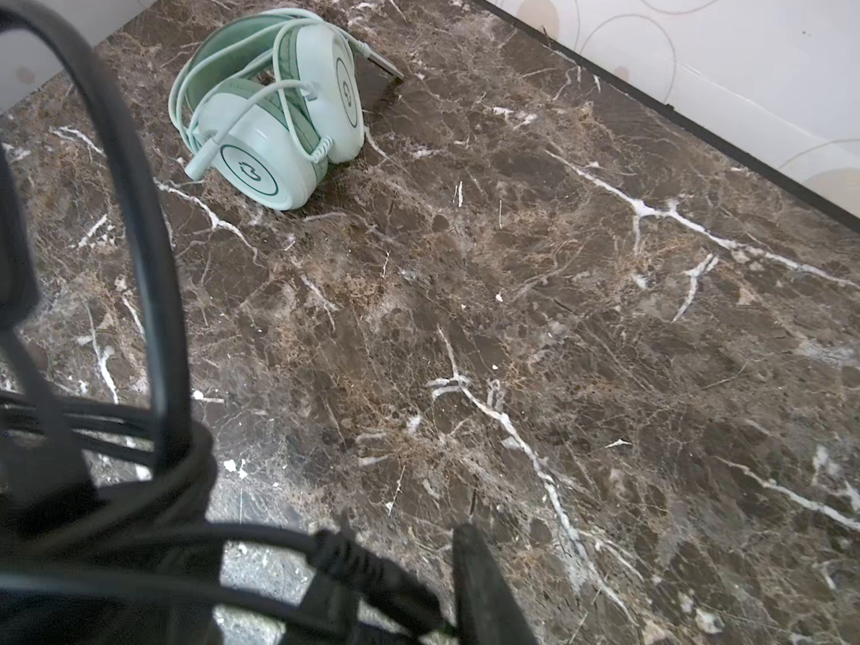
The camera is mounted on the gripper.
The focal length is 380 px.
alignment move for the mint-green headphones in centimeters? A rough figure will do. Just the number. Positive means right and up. [-10, +7]
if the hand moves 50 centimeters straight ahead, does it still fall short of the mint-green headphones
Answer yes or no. No
